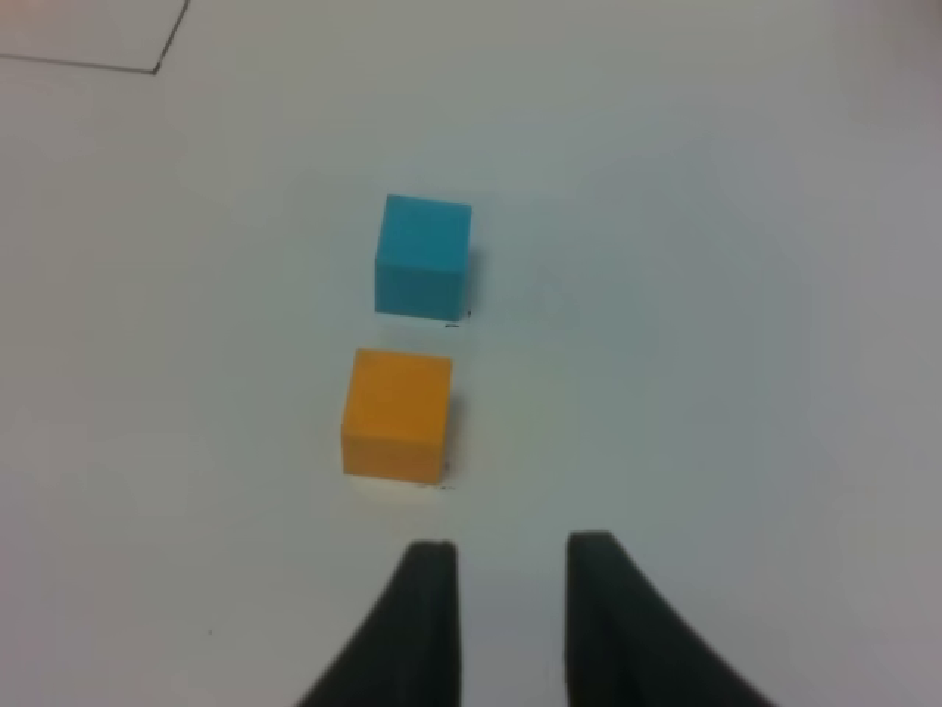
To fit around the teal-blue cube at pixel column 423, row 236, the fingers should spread 41 mm.
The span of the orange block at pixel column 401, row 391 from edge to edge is 40 mm.
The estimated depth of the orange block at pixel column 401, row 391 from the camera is 356 mm.
